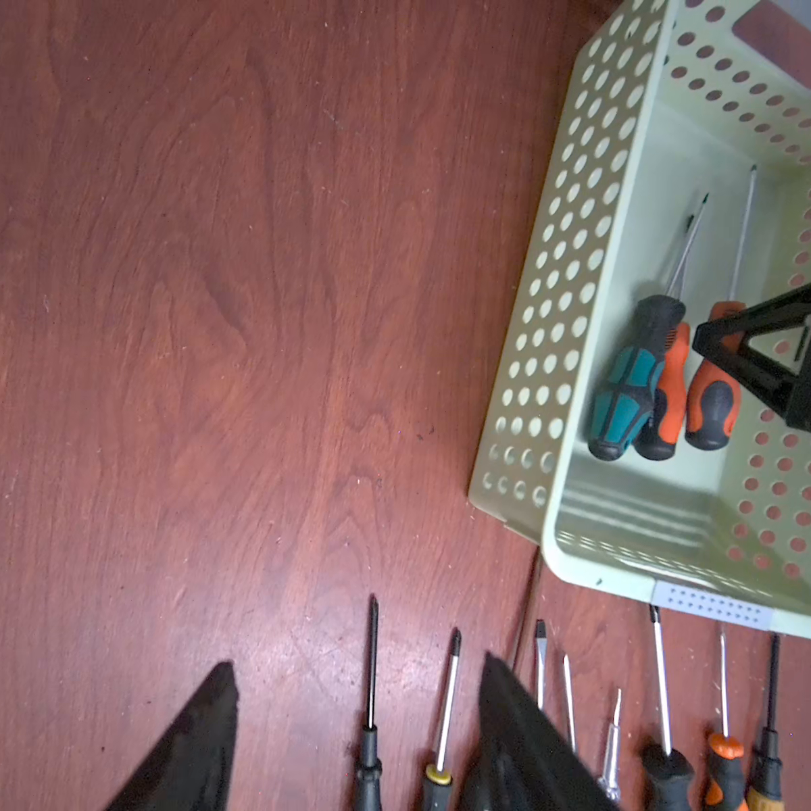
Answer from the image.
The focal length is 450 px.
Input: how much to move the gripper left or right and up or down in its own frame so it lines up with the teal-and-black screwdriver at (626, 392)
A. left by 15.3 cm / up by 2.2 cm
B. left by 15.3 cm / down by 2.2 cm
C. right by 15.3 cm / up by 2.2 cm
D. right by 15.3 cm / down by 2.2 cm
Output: D. right by 15.3 cm / down by 2.2 cm
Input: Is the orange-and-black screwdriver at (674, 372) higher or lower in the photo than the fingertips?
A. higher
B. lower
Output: A. higher
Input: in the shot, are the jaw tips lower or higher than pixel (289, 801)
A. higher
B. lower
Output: A. higher
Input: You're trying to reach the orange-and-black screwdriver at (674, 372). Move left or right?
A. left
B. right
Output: B. right
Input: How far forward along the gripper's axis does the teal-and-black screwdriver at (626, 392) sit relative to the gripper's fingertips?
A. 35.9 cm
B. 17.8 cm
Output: B. 17.8 cm
